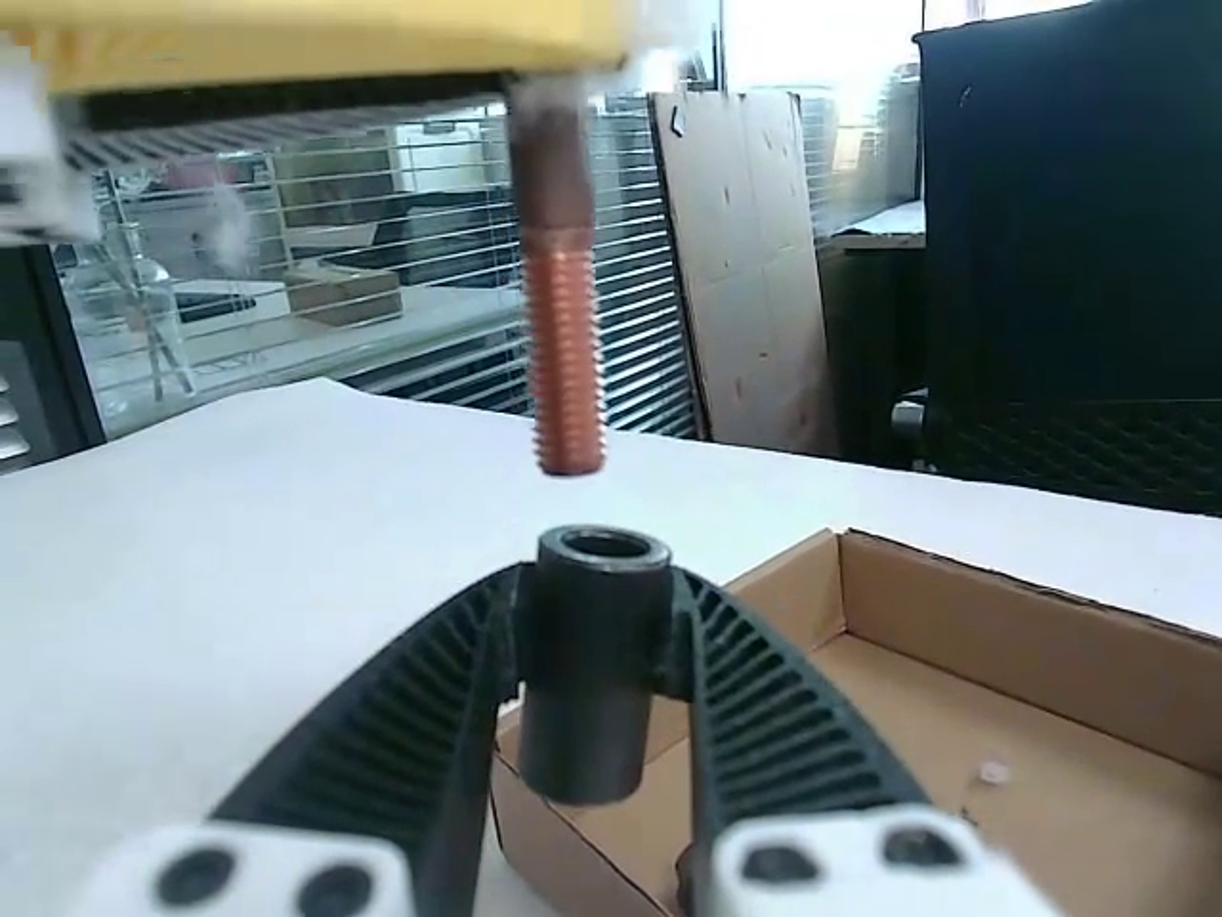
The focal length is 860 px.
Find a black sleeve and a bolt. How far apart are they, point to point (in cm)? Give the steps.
Black sleeve: pixel (596, 660), depth ≈ 12.2 cm
Bolt: pixel (564, 289), depth ≈ 10.0 cm
Offset in the image plane ≈ 4.8 cm
Depth offset = 12.2 - 10.0 = 2.2 cm
Distance = √(offset in the image plane² + depth offset²) = √(4.8² + 2.2²) = 5.3 cm
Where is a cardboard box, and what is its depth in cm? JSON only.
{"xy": [1041, 640], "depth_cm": 26.6}
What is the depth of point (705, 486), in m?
0.464
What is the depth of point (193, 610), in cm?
36.1
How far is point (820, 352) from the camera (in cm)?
130.4
